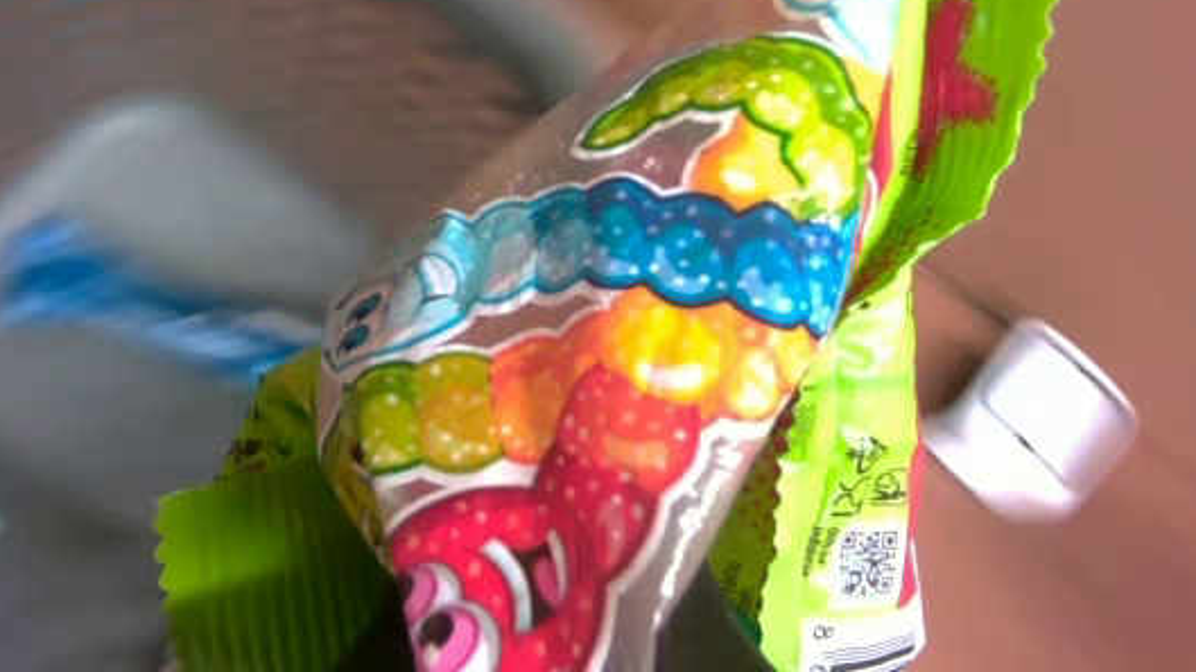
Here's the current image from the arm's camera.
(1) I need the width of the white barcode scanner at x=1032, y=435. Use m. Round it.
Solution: Roughly 0.13 metres
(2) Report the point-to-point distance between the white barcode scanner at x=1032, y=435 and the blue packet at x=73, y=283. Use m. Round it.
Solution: Roughly 0.70 metres
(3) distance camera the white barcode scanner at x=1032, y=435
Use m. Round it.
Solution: Roughly 0.59 metres
